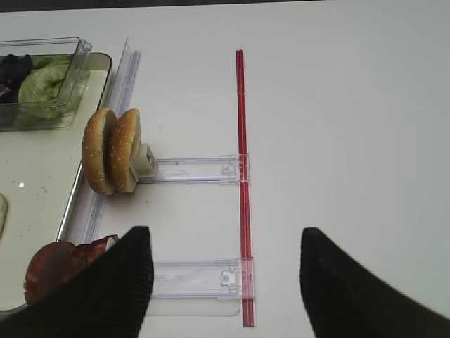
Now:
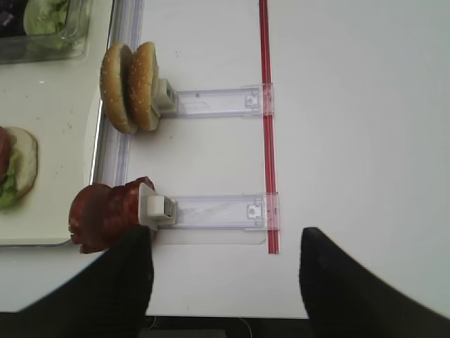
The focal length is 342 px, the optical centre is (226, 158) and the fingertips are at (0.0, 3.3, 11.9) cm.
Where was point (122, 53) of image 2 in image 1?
[108, 115]
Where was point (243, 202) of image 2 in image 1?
[217, 268]
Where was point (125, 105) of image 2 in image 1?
[104, 163]
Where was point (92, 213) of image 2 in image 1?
[52, 269]
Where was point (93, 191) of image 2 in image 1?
[57, 248]
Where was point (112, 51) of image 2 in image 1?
[99, 112]
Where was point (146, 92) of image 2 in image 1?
[126, 149]
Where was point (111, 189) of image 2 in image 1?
[76, 247]
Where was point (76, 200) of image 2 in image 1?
[38, 255]
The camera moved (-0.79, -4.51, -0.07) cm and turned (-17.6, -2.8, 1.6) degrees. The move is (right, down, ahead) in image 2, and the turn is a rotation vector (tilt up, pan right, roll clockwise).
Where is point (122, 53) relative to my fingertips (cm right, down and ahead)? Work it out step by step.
Same point in image 1: (108, 115)
Lens distortion: small
Without the rotation = (108, 115) rotated by (17.6, 2.8, -1.6) degrees = (114, 5)
Parallax in y = 5 - 53 = -48 px
Pixels from centre = 5 - 158 = -153 px
Depth = (focal length * move down - pixels from centre * move ahead) / parallax = (342 * (-4.51) - (-153) * (-0.07)) / (-48) = (-1542.42 - 10.71) / (-48) = -1553.13 / (-48) = 32.4 cm
Right of the camera = (x - centre x) * depth / focal length = (122 - 226) * 32.4 / 342 = -9.9 cm
Down from the camera = (y - centre y) * depth / focal length = (53 - 158) * 32.4 / 342 = -9.9 cm
From the fingertips = (right, down, depth) - fingertips = (-9.9, -9.9, 32.4) - (0.0, 3.3, 11.9) = (-9.9, -13.2, 20.5) cm
Is that point where the fingertips would close? no
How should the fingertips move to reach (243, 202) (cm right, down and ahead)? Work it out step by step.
Same point in image 1: (217, 268)
Lens distortion: small
Without the rotation = (217, 268) rotated by (17.6, 2.8, -1.6) degrees = (235, 159)
Parallax in y = 159 - 202 = -43 px
Pixels from centre = 159 - 158 = 1 px
Depth = (focal length * move down - pixels from centre * move ahead) / parallax = (342 * (-4.51) - 1 * (-0.07)) / (-43) = (-1542.42 - (-0.07)) / (-43) = -1542.35 / (-43) = 35.9 cm
Right of the camera = (x - centre x) * depth / focal length = (243 - 226) * 35.9 / 342 = 1.8 cm
Down from the camera = (y - centre y) * depth / focal length = (202 - 158) * 35.9 / 342 = 4.6 cm
From the fingertips = (right, down, depth) - fingertips = (1.8, 4.6, 35.9) - (0.0, 3.3, 11.9) = (1.8, 1.3, 24.0) cm
Is that point where the fingertips would close? no
